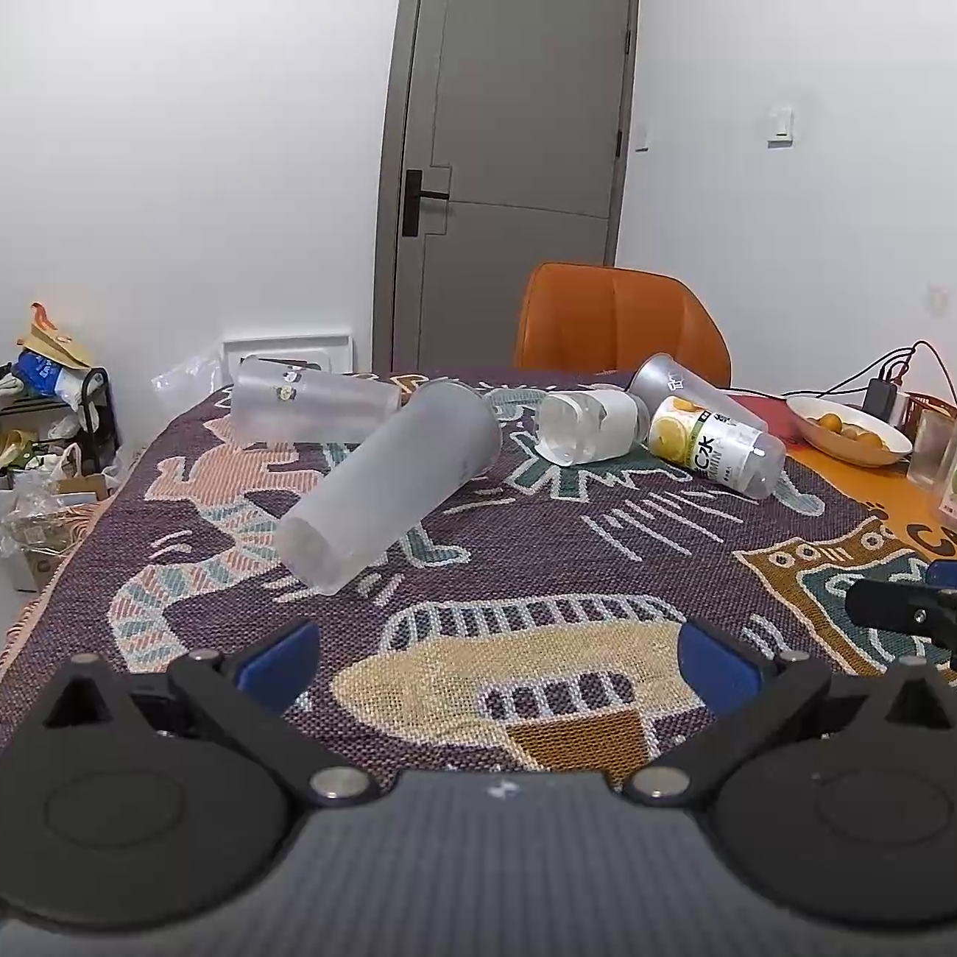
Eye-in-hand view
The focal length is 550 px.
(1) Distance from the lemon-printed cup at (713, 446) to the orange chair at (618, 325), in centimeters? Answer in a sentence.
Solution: The distance from the orange chair at (618, 325) to the lemon-printed cup at (713, 446) is 65.5 centimeters.
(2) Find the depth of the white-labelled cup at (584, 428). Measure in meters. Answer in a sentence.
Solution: Measured from the camera, the white-labelled cup at (584, 428) is 0.468 meters away.
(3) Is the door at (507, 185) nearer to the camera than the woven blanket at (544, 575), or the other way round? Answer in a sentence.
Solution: Comparing how far the woven blanket at (544, 575) and the door at (507, 185) are from the camera, the nearer is the woven blanket.
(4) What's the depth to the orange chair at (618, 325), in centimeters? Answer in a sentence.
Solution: The range from the camera to the orange chair at (618, 325) is 105.6 centimeters.
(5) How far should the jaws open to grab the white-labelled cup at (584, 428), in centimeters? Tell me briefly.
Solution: Measured across, the white-labelled cup at (584, 428) comes to 6.5 centimeters.
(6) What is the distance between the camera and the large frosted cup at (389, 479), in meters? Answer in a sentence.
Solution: The estimated depth of the large frosted cup at (389, 479) from the camera is 0.346 meters.
